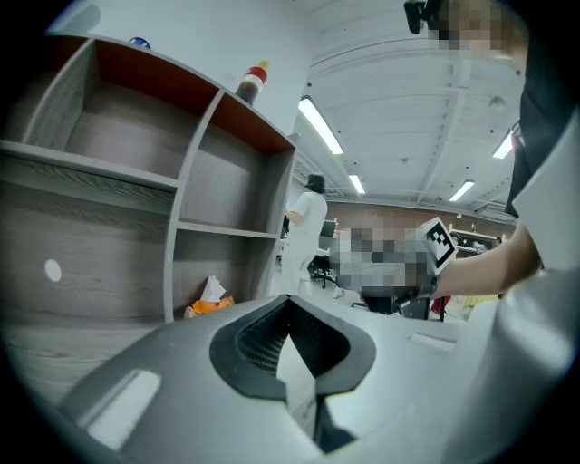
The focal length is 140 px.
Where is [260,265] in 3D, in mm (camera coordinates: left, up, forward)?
(91, -112, 414)

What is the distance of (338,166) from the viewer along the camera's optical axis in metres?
3.303

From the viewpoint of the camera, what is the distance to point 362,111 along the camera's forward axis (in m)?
1.525

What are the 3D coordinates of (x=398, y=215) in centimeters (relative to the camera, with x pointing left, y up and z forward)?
(-364.1, 47.3, 387.1)

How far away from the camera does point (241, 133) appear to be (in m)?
0.341

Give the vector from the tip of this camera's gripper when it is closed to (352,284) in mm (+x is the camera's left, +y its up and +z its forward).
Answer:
(-86, -28, 74)

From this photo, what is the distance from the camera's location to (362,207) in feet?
15.010

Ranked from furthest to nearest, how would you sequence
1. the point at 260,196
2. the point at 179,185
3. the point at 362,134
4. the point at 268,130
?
the point at 362,134
the point at 260,196
the point at 268,130
the point at 179,185

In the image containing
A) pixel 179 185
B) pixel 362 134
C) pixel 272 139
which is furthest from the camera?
pixel 362 134

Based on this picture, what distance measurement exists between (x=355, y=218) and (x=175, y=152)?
5188 mm

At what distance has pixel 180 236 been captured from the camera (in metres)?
0.297

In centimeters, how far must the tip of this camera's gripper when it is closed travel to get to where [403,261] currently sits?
17.3

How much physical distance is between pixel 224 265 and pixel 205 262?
0.213 ft

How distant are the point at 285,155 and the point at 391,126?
8.017ft

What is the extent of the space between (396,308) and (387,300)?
0.023 meters

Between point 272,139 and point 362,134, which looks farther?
point 362,134

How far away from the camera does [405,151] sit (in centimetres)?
195.9

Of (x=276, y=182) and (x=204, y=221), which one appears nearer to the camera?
(x=204, y=221)

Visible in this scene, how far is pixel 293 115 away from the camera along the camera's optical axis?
1.705ft

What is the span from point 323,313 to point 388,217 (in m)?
5.207

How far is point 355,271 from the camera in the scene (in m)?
0.188

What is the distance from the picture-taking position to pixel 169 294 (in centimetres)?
18.6

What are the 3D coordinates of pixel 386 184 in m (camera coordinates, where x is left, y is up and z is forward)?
(-2.863, 1.330, 3.446)

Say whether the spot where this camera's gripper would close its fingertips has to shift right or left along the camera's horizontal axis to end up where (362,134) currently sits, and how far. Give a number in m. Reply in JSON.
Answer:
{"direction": "right", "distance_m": 1.307}

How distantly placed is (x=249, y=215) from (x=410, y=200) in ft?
17.644

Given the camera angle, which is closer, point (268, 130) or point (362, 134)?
point (268, 130)

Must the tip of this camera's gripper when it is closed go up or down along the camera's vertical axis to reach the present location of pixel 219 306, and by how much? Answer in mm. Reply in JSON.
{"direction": "down", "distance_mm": 151}
